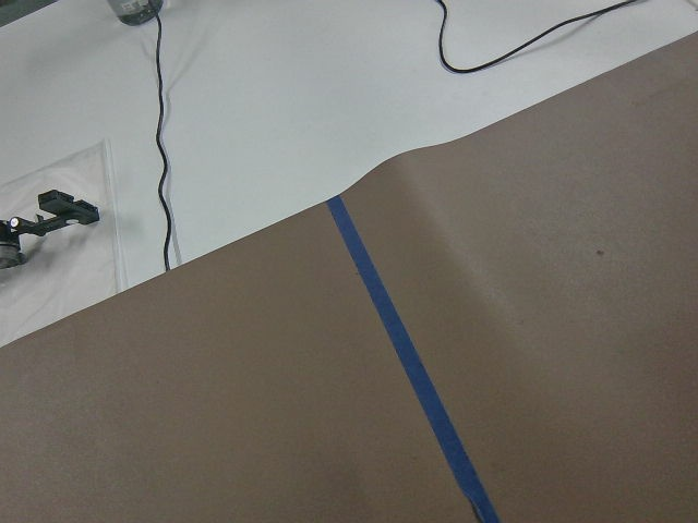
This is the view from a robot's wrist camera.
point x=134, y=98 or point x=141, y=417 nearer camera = Point x=141, y=417
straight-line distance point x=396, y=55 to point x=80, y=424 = 469 millimeters
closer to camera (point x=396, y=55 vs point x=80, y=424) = Point x=80, y=424
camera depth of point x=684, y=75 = 329 millimeters
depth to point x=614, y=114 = 326 millimeters
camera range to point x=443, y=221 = 315 millimeters
